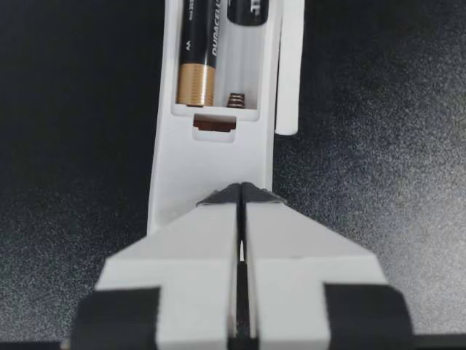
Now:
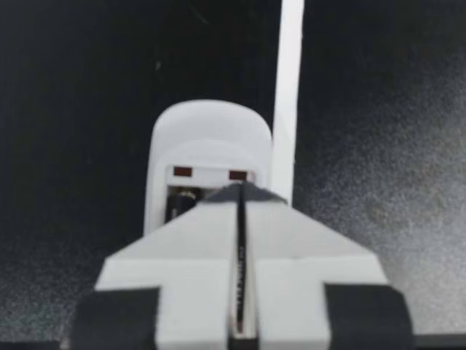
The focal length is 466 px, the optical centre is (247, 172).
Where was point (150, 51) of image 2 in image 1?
out of view
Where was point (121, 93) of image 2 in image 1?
out of view
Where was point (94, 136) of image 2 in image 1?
out of view
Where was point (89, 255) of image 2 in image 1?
[113, 46]
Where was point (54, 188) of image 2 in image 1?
out of view
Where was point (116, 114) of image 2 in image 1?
out of view
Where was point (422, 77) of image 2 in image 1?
out of view
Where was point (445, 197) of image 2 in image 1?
out of view
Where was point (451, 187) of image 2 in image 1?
out of view
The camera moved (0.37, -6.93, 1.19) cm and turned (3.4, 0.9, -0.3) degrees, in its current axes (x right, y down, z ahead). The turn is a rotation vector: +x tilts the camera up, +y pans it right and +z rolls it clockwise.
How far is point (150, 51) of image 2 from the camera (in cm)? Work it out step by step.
Same point in image 1: out of view, so can't triangulate
Depth ≈ 18.3 cm
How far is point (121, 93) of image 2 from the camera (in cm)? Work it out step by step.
Same point in image 1: out of view, so can't triangulate
Depth ≈ 18.1 cm
